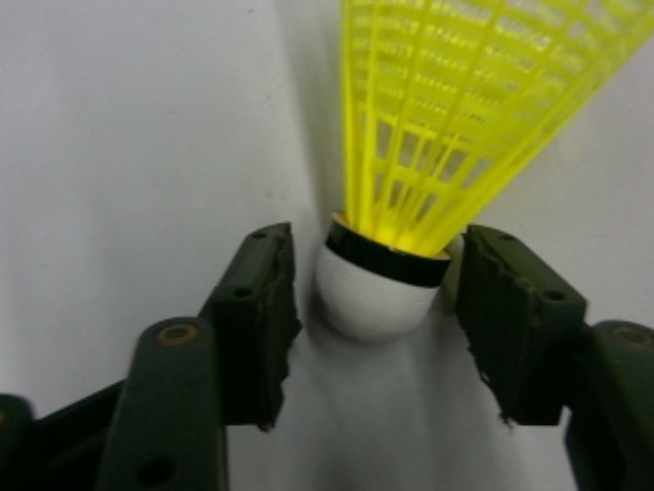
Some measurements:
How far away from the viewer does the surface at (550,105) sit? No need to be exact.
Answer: 73 mm.
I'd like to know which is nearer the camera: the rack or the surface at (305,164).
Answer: Not in this picture.
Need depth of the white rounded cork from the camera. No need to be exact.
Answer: 85 mm.
